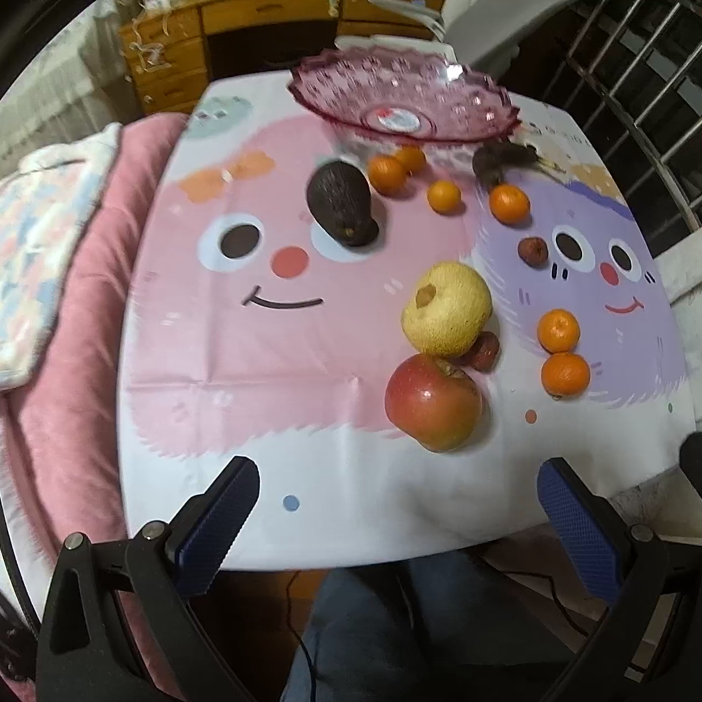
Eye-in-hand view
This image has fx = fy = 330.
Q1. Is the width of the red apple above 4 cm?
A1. Yes.

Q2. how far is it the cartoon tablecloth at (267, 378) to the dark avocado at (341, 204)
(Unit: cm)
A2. Approx. 15.5 cm.

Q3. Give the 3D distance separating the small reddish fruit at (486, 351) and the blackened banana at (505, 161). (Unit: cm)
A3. Approx. 26.8 cm.

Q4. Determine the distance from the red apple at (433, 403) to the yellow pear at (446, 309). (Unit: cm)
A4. Approx. 6.3 cm.

